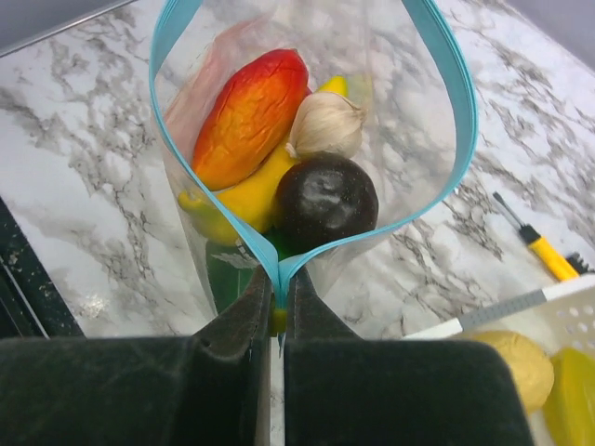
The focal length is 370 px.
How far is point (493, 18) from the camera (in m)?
0.537
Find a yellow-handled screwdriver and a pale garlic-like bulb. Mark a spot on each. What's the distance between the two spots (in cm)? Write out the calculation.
Yellow-handled screwdriver: pixel (556, 264), depth ≈ 38.1 cm
Pale garlic-like bulb: pixel (329, 121), depth ≈ 22.5 cm
Offset across the image ≈ 27.4 cm
Depth offset = 38.1 - 22.5 = 15.6 cm
Total distance = sqrt(offset across the image^2 + depth offset^2) = sqrt(27.4^2 + 15.6^2) = 31.5 cm
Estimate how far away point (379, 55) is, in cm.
48.7
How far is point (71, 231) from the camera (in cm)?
36.3
